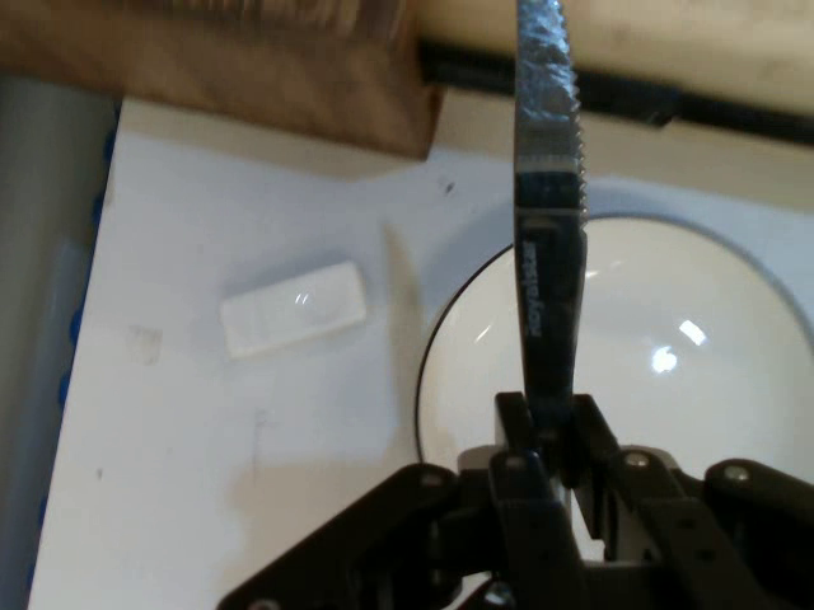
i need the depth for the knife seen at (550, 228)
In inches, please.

6.1 inches

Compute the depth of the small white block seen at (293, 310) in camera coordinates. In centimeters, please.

38.5 centimeters

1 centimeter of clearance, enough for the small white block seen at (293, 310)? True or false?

False

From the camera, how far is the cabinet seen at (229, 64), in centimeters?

31.7 centimeters

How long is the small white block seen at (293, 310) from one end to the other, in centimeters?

7.4 centimeters

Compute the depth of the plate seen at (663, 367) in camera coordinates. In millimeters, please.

371 millimeters

